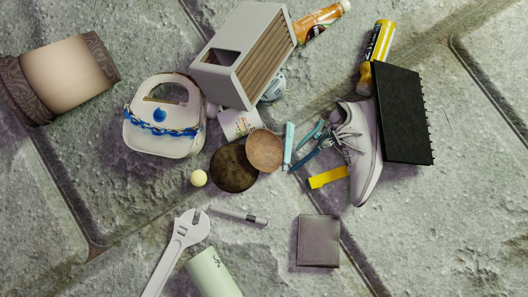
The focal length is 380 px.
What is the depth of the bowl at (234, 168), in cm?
89.0
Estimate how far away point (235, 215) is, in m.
0.885
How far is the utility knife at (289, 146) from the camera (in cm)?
91.4
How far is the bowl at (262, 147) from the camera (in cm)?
88.9
